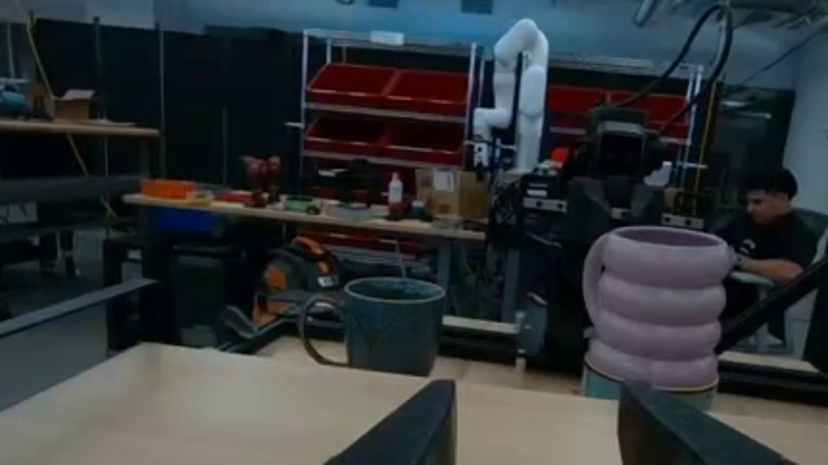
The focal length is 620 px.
**Question:** Does reaching the ribbed lavender mug mean moving the hand left or right?
**Answer:** right

**Question:** Depth reading at the ribbed lavender mug? (in inches) Round it.
**Answer:** about 16 inches

